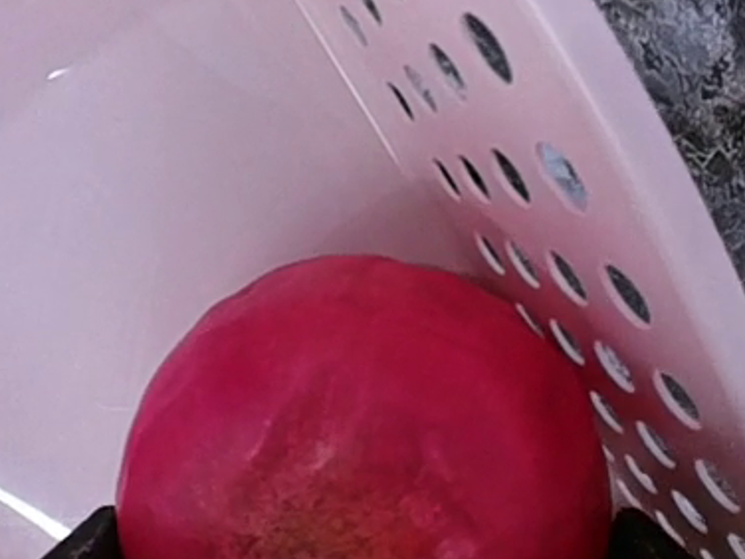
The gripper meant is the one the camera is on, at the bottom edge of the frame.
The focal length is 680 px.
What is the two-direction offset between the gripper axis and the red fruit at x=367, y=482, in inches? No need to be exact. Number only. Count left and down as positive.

0, -1

